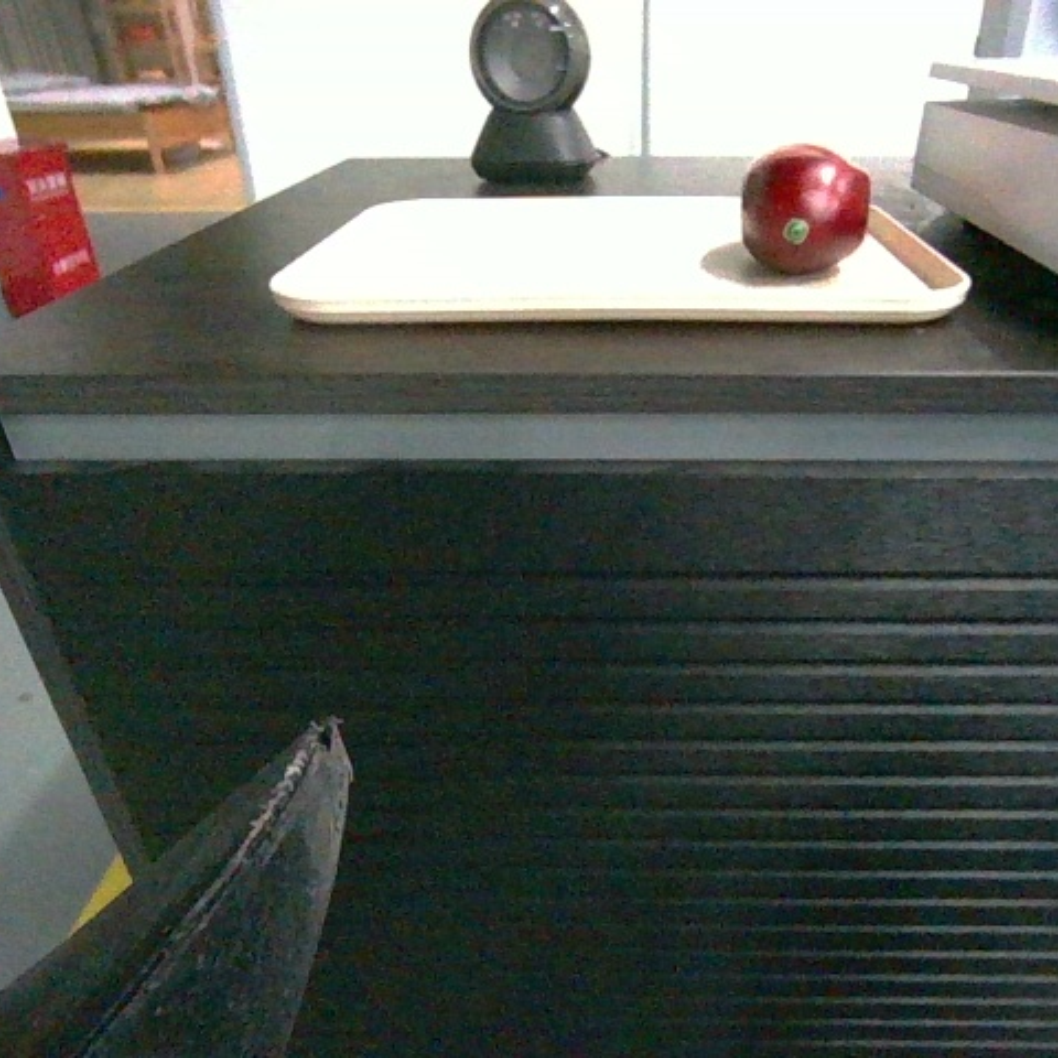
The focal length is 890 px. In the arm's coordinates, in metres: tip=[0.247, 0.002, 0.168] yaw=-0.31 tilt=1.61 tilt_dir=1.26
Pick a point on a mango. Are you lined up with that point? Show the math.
Mango: at (803, 210)
Spot straight below the gripper: (684, 1004)
Gap right in the picture ≈ 0.074 m
Gap up in the picture ≈ 0.350 m
Picture right, in the arm's axes = (cos(yaw), sin(yaw)) = (cos(-0.31), sin(-0.31)) = (0.952, -0.305)
Picture up, in the arm's axes = (-sin(yaw), cos(yaw)) = (0.305, 0.952)
Move = gap right × picture right + gap up × picture up = 0.074 × (0.952, -0.305) + 0.350 × (0.305, 0.952) = (0.177, 0.311) m
New position = tip + move = (0.247, 0.002) + (0.177, 0.311) = (0.424, 0.313) m
Length of the move = √(0.177² + 0.311²) = 0.358 m
Lined up (within 0.02 m)? 0.358 ≥ 0.02, so no
